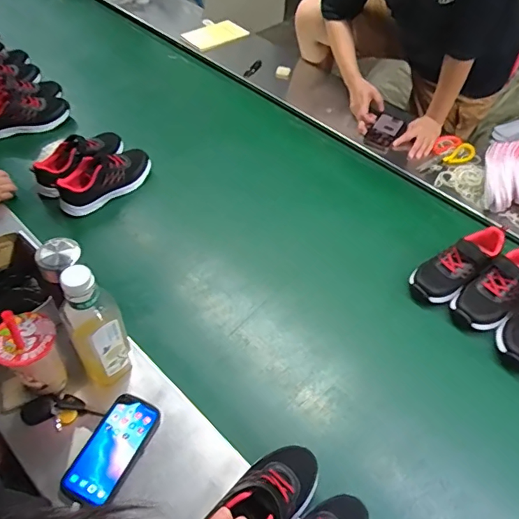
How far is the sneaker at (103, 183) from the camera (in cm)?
108.2
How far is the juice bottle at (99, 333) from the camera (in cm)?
71.4
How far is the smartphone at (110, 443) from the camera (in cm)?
70.3
